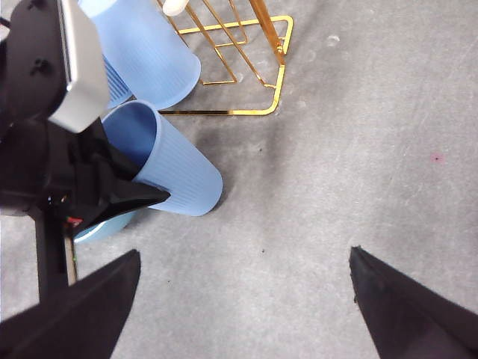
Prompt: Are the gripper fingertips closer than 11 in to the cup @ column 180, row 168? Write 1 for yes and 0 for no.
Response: 1

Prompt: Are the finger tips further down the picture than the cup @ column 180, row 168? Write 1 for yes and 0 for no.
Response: 1

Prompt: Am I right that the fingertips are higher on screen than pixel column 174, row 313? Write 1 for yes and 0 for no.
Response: 1

